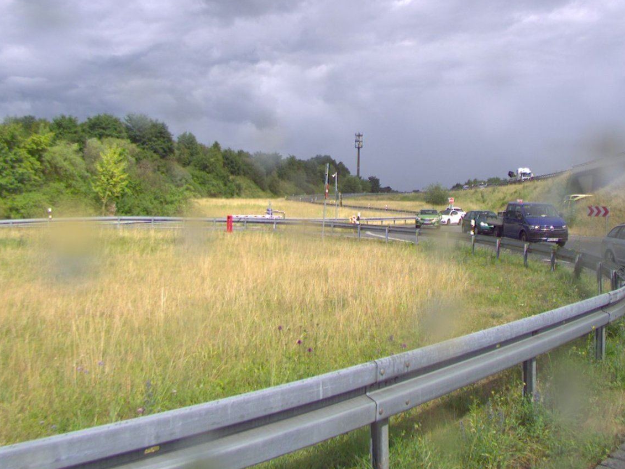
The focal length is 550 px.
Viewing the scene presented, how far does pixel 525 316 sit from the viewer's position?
8923mm

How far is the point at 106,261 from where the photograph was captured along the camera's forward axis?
20.9 metres

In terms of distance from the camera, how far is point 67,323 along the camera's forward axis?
352 inches

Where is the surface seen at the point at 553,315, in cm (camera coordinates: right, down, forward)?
(399, 129, 897)

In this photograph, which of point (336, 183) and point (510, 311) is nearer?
point (510, 311)

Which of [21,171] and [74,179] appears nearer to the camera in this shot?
[21,171]

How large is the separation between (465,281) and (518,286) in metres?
1.35

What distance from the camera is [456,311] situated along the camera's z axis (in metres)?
9.53

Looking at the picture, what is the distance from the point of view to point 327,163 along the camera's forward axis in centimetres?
2812

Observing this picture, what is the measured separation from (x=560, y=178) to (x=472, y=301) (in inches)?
3000

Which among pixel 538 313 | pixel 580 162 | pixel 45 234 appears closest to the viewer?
pixel 538 313

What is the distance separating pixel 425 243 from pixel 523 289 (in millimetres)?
11186

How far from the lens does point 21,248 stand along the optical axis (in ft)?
85.7

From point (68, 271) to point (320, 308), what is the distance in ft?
40.3

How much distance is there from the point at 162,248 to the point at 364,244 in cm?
941

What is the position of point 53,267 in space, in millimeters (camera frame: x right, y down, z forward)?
(-9360, 1139, 20212)

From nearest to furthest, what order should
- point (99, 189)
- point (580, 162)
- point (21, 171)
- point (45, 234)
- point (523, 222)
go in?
1. point (523, 222)
2. point (45, 234)
3. point (21, 171)
4. point (99, 189)
5. point (580, 162)

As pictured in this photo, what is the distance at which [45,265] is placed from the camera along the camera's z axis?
799 inches

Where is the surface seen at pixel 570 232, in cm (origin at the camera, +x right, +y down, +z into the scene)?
(1361, -14, 2860)

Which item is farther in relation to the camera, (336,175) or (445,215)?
(445,215)

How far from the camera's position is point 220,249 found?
80.9 feet

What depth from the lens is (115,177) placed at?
1935 inches

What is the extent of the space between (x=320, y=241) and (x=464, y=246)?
23.2 feet
